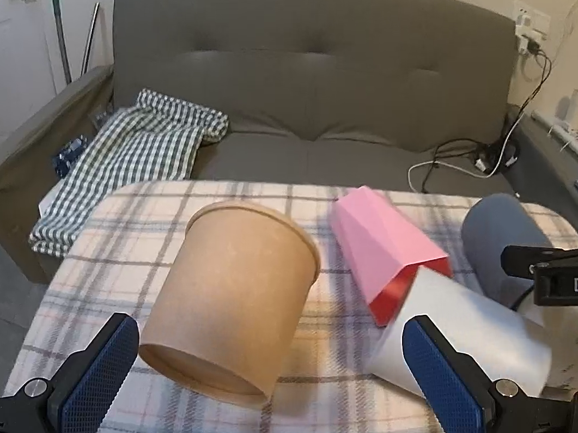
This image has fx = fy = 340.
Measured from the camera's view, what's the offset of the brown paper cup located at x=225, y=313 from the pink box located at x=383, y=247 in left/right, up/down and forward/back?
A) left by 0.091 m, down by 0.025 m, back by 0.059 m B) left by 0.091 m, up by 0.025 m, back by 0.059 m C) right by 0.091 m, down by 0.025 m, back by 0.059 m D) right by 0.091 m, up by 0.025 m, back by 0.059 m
A
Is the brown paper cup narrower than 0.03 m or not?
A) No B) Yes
A
